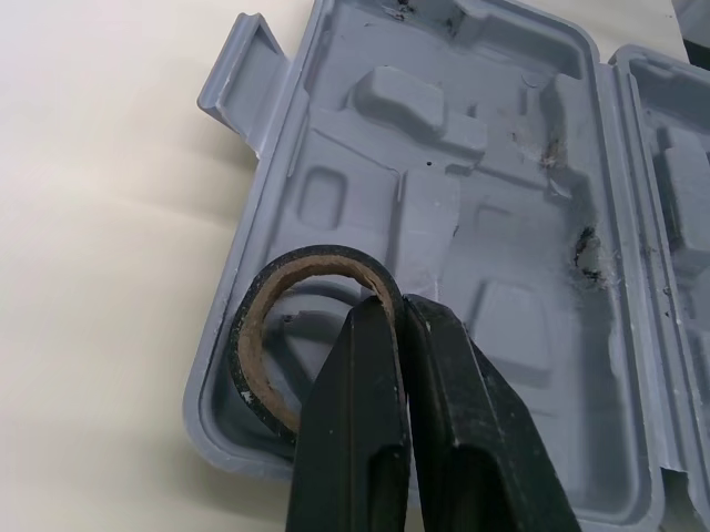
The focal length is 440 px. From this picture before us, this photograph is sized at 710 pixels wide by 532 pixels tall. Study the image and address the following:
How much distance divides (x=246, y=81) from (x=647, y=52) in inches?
7.23

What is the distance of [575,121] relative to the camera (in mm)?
168

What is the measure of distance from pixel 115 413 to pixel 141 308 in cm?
2.8

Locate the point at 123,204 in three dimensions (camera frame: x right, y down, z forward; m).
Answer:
(-0.073, -0.020, 0.133)

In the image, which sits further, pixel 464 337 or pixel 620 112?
pixel 620 112

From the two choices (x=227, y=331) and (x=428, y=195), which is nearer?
(x=227, y=331)

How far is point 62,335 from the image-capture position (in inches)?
4.52

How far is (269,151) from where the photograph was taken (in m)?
0.123

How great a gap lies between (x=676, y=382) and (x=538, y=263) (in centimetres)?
5.3

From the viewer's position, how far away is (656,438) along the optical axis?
116mm

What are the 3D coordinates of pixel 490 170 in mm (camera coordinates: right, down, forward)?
(50, -37, 163)

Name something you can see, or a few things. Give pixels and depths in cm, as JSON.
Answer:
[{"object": "tape roll", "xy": [321, 256], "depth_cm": 9.2}]

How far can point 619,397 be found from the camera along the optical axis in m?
0.123

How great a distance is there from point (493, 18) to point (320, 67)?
0.082 m

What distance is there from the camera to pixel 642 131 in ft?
0.556

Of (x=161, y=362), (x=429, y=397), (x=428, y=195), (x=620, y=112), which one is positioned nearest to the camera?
(x=429, y=397)

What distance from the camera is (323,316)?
11.7 centimetres

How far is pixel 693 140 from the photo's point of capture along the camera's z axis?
18.2 centimetres
